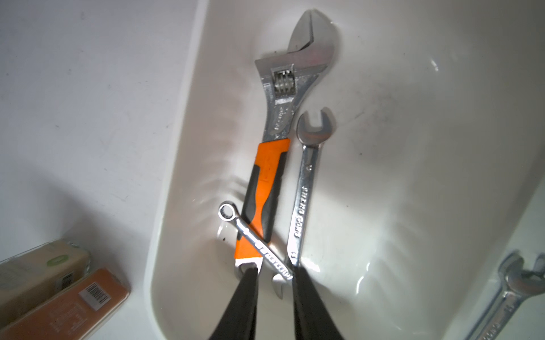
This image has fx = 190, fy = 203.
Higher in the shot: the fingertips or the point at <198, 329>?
the fingertips
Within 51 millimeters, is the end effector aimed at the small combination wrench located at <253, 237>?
yes
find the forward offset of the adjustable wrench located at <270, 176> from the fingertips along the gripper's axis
6.5 centimeters
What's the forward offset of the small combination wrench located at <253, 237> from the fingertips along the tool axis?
4.9 centimeters
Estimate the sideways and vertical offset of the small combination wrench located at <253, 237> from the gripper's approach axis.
left 1.6 centimeters, then down 2.4 centimeters
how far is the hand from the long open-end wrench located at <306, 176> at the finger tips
7.6 centimeters
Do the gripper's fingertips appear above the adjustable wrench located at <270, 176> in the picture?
no
